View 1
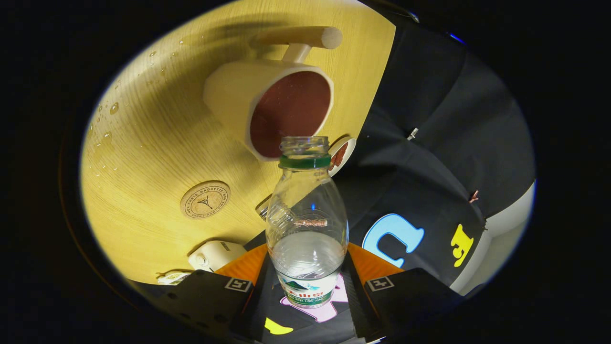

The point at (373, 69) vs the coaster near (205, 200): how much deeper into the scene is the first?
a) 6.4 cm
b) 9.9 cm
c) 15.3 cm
b
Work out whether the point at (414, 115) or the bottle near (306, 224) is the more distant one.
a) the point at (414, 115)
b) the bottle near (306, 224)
a
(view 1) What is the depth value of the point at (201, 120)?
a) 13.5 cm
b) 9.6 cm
a
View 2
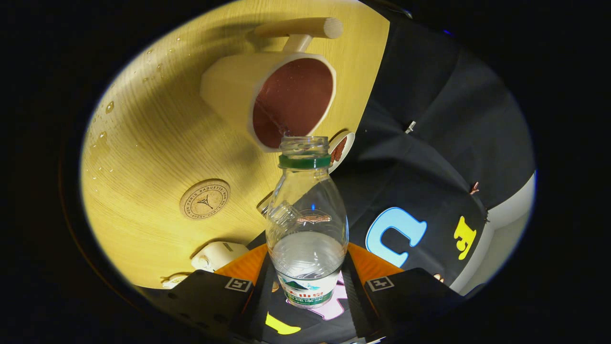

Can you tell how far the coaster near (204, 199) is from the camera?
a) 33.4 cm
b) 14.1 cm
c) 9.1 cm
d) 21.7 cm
d
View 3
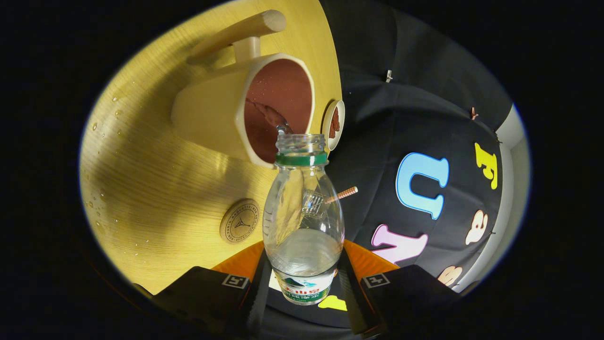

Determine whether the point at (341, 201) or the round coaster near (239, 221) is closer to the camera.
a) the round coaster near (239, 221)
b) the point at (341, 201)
a
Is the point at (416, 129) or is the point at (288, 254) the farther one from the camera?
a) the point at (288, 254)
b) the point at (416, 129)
b
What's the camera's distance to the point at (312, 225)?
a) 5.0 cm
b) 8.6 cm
b
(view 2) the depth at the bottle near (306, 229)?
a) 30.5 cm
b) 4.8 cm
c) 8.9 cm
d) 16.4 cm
c
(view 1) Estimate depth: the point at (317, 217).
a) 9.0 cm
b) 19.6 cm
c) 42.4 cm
a
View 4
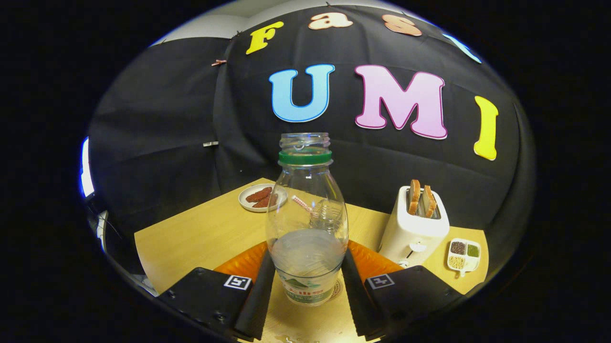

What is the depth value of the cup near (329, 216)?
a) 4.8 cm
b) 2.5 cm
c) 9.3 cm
c
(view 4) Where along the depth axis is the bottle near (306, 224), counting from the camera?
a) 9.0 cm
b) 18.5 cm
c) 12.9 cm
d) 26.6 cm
a
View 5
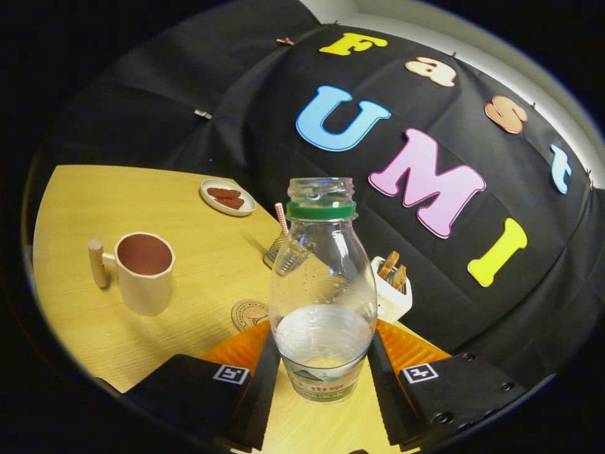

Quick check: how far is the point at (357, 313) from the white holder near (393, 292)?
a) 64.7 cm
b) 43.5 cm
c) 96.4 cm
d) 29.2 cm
d
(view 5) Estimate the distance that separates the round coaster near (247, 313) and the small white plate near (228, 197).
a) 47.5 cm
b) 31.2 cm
a
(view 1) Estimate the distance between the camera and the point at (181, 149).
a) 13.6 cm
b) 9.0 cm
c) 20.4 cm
a
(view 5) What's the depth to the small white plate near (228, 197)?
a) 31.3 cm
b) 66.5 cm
b
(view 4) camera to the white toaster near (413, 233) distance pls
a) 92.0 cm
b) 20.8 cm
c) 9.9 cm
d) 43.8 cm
b
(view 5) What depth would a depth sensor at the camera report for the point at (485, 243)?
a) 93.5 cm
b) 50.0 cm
b
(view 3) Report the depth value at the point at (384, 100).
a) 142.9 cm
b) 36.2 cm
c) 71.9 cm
c
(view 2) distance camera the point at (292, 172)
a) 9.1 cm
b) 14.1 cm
a
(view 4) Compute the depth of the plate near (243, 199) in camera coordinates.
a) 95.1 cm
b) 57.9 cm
b
